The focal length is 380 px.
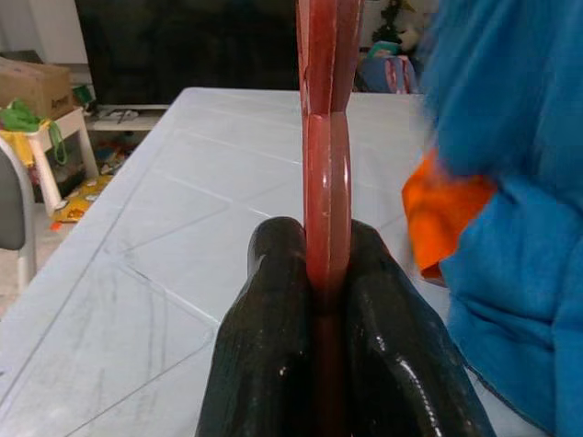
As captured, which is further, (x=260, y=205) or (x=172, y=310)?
(x=260, y=205)

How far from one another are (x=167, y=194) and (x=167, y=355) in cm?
19.0

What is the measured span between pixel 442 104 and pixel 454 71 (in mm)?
20

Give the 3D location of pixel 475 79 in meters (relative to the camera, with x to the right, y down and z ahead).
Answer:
(0.101, -0.076, 0.202)

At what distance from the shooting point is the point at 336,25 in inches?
2.51

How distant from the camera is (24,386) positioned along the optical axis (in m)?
0.168

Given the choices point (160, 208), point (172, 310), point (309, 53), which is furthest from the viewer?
point (160, 208)

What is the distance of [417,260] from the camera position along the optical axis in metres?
0.253

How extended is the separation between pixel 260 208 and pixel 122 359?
0.169m

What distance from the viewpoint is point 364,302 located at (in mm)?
64

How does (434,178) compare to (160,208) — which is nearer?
(434,178)

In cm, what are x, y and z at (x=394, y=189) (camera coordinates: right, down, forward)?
(10.1, -2.9, 36.5)

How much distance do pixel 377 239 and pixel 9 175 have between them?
61.5 centimetres

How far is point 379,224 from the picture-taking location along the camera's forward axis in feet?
0.979

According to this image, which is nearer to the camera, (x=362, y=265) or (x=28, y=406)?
(x=362, y=265)

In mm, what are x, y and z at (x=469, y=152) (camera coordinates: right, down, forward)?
(106, -39, 219)

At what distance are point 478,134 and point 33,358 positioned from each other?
264 millimetres

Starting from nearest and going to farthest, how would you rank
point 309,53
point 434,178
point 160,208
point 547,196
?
point 309,53, point 547,196, point 434,178, point 160,208

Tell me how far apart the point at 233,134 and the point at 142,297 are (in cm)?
32.7

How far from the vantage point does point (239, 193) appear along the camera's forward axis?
1.138ft

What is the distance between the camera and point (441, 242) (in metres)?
0.241

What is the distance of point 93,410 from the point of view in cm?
15.8

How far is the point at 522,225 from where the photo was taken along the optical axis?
0.181m
